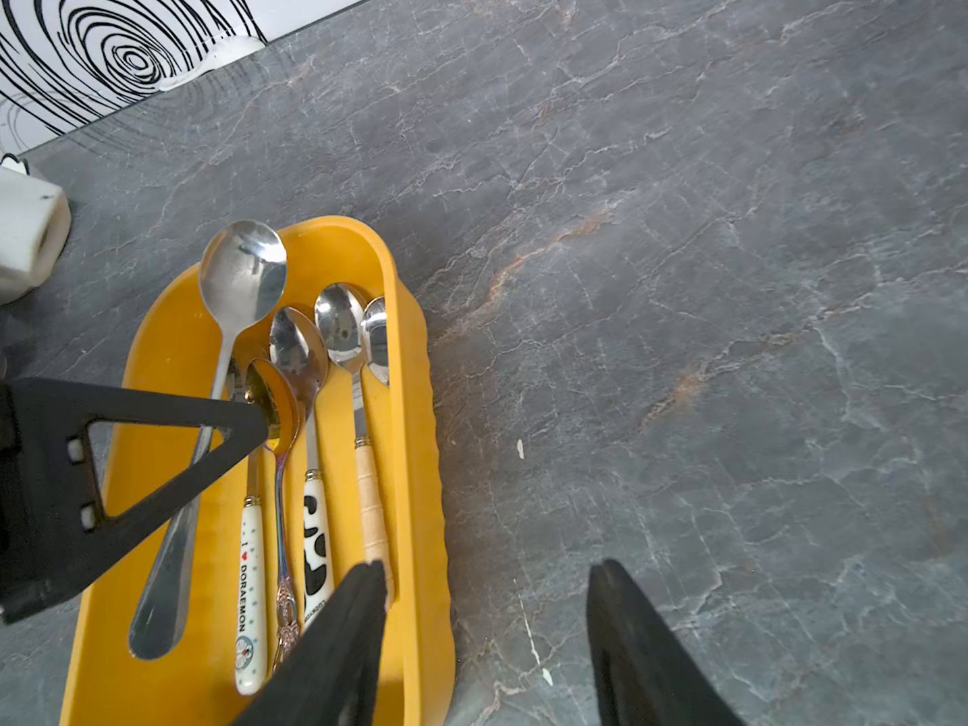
The distance from the fingertips to the spoon seen at column 244, row 261 is 187mm.
